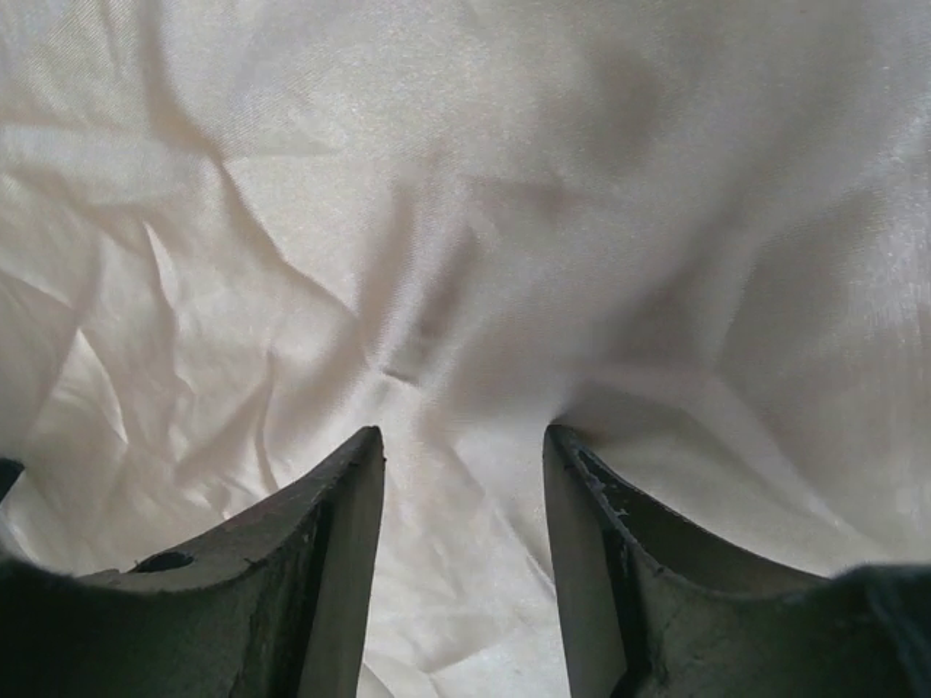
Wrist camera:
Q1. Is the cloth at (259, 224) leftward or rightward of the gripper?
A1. Left.

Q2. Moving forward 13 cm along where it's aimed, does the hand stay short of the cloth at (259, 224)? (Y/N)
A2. N.

